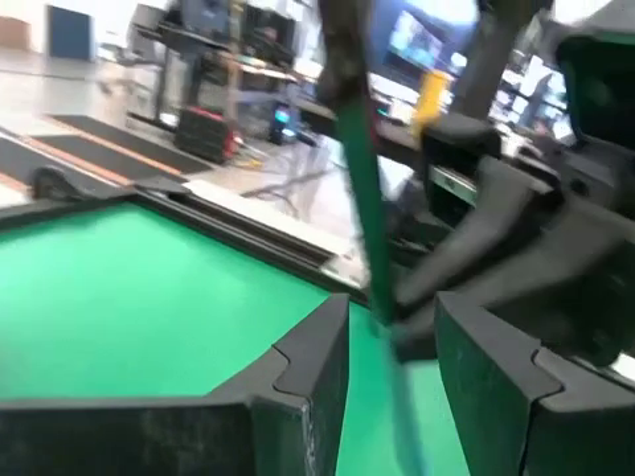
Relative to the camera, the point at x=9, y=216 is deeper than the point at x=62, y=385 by 15.8 centimeters.
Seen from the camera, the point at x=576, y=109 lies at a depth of 15.4 centimeters.
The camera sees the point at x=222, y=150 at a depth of 388.2 centimeters.
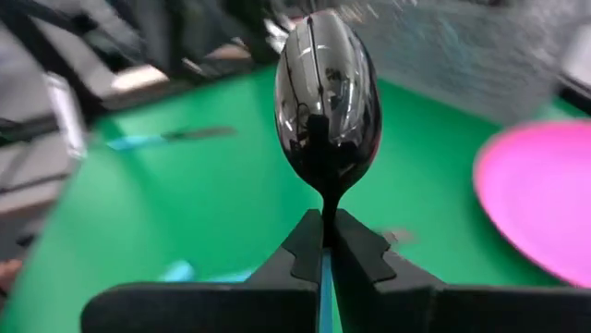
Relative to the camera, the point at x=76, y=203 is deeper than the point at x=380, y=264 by 37.5 centimeters.
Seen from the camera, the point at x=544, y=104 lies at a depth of 36.7 centimeters.
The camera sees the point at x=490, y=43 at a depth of 32.6 centimeters.
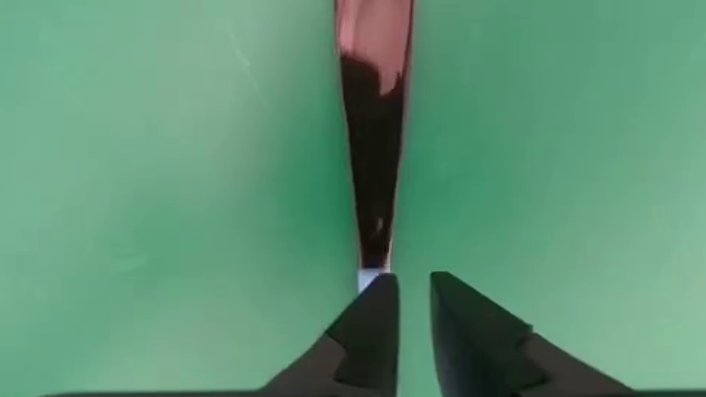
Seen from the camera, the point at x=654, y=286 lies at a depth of 14.6 centimeters.
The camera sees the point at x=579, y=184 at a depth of 13.7 centimeters.
